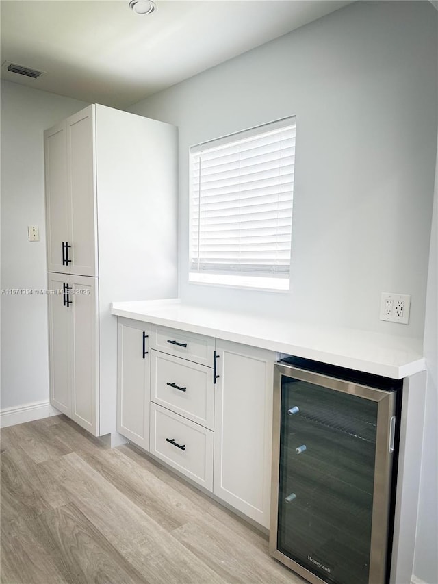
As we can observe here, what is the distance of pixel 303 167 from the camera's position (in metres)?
2.18

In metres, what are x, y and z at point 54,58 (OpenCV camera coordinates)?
(-1.02, -1.44, 2.55)

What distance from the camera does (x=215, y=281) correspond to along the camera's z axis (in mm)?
2805

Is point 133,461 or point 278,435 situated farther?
point 133,461

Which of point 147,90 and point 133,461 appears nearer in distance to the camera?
point 133,461

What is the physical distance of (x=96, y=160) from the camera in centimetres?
257

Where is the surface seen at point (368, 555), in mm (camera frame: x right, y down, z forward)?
(524, 923, 1448)

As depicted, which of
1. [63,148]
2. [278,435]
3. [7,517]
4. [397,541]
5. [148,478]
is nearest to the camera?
[397,541]

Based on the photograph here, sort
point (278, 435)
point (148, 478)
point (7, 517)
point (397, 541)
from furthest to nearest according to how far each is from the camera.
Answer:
point (148, 478) > point (7, 517) > point (278, 435) > point (397, 541)

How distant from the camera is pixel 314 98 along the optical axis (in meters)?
2.13

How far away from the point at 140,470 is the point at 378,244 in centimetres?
185

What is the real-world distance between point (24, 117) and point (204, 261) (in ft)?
5.65

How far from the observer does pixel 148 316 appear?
2379mm

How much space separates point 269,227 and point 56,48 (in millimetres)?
1635

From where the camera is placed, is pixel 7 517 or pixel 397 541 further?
pixel 7 517

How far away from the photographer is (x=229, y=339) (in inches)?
74.2

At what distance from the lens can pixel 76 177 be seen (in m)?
2.75

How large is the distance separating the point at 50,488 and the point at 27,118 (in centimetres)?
254

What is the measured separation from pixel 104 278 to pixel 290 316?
1.21 m

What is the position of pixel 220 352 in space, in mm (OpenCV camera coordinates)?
(5, 293, 1986)

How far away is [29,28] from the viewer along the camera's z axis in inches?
86.8

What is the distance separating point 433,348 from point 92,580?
157 centimetres

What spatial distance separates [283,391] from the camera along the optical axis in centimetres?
169
